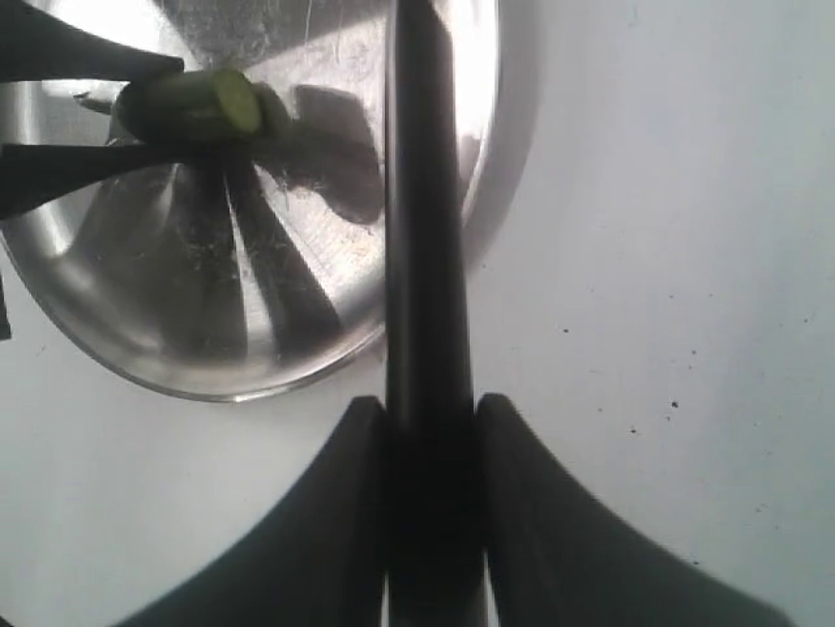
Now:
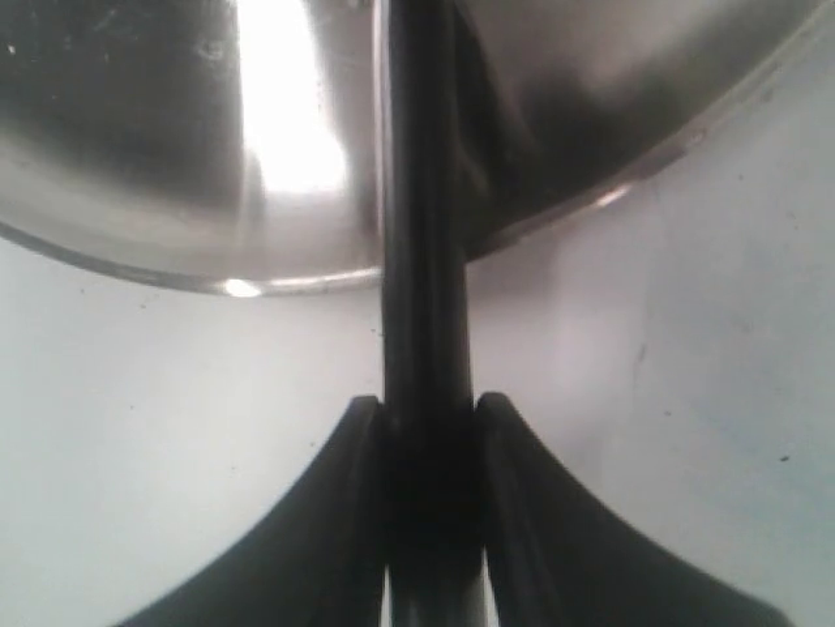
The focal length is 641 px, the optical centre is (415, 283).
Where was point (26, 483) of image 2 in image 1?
[51, 474]
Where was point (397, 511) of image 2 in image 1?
on the gripper
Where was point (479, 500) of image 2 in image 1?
on the gripper
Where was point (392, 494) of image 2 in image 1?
on the gripper
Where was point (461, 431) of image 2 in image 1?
on the gripper
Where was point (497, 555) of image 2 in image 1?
on the gripper
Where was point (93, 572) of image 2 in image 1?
[70, 530]
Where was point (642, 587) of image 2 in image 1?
on the gripper
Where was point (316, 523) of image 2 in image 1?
on the gripper
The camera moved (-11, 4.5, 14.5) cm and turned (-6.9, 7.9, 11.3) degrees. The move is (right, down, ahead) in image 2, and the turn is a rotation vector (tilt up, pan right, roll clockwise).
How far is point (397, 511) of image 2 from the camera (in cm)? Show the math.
Match in image 1: it moves with the camera, so can't triangulate
Depth ~ 8.2 cm
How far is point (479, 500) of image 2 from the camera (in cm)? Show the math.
Match in image 1: it moves with the camera, so can't triangulate
Depth ~ 8.3 cm
